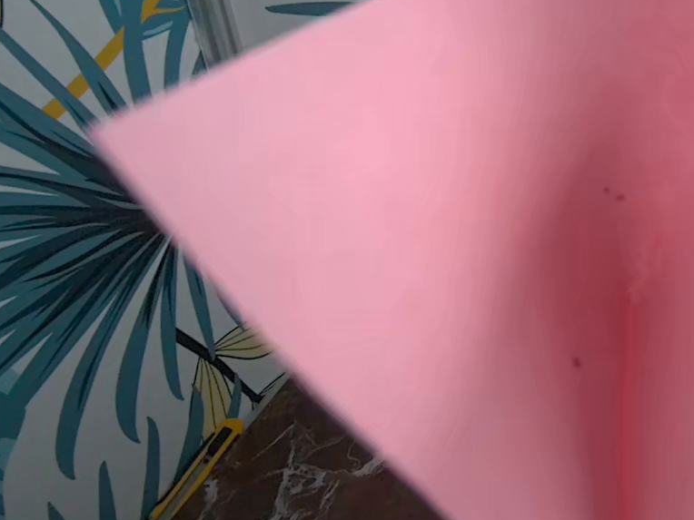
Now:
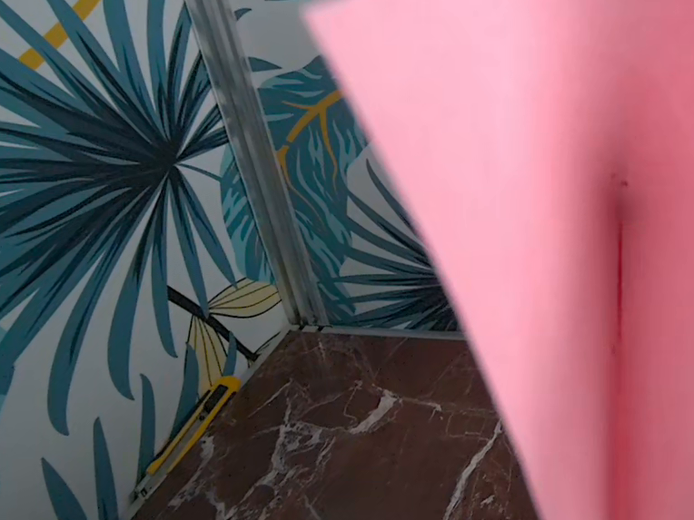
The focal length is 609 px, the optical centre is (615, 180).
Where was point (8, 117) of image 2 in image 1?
[30, 165]
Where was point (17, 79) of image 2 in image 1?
[40, 128]
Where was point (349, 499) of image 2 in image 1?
out of view
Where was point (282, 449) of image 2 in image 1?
[286, 493]
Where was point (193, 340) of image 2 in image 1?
[200, 382]
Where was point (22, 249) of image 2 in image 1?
[37, 293]
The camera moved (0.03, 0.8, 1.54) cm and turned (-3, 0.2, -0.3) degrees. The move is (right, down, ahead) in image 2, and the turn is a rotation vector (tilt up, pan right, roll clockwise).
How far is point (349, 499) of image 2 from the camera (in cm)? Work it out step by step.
In image 1: out of view, so can't triangulate
Estimated depth ≈ 63.7 cm
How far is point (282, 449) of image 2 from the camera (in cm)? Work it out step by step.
In image 1: (286, 493)
Lens distortion: small, but non-square pixels can throw off triangulation
Estimated depth ≈ 69.5 cm
